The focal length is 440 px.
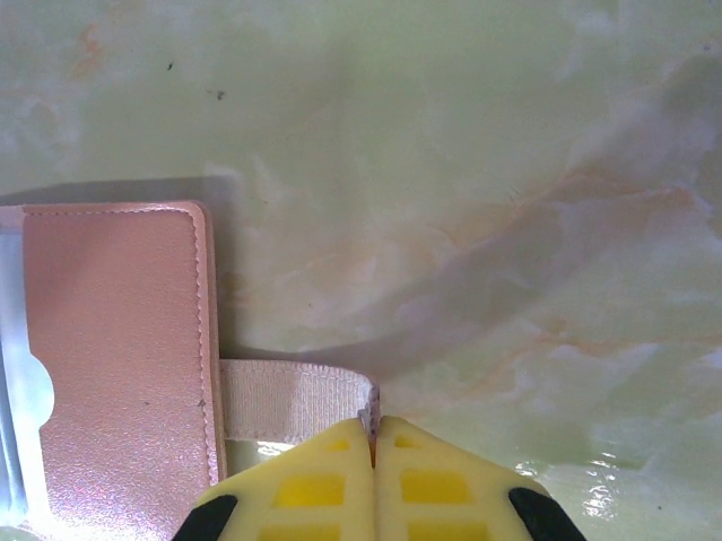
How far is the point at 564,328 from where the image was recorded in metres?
0.10

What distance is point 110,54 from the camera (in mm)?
120

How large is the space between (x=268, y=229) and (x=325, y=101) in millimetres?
35

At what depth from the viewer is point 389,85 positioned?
0.10 metres

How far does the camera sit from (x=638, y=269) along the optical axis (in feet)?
0.31

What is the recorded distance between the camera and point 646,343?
95 millimetres

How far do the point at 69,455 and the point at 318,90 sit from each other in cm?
12.4

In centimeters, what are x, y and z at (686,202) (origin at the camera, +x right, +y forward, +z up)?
(6.8, 9.0, 1.4)

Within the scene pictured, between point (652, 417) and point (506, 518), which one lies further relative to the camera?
point (652, 417)

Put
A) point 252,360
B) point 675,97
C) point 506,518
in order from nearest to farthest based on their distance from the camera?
point 506,518, point 675,97, point 252,360

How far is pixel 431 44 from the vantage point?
99mm

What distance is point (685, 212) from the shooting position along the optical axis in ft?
0.30

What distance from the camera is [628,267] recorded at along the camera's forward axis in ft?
0.31

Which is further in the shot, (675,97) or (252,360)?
(252,360)

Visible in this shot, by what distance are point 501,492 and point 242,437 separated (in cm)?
8.0

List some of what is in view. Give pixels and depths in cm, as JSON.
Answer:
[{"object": "beige strap", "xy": [294, 401], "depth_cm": 11.6}, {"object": "bench", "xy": [507, 168], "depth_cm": 9.8}, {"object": "card holder", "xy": [113, 360], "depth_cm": 12.1}]

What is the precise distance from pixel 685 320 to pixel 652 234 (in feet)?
0.06

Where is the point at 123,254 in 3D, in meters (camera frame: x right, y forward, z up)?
(-0.064, 0.118, 0.004)
